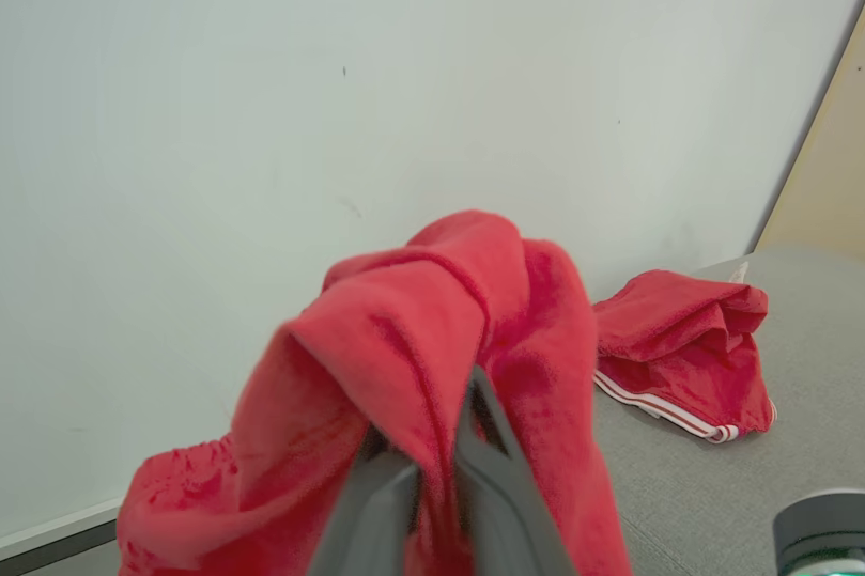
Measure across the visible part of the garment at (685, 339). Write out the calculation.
Real size ≈ 15.7 cm
Endpoints: (685, 276), (685, 429)
Size in pixels = 429 − 276 = 153 px
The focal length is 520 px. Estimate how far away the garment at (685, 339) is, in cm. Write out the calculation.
Distance = focal length × real size / size in pixels = 520 × 15.7 / 153 = 53.4 cm
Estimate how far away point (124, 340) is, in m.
0.599
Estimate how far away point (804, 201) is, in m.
1.405
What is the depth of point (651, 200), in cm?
113.8
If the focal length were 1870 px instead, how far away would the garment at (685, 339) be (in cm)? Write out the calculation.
Distance = focal length × real size / size in pixels = 1870 × 15.7 / 153 = 191.9 cm
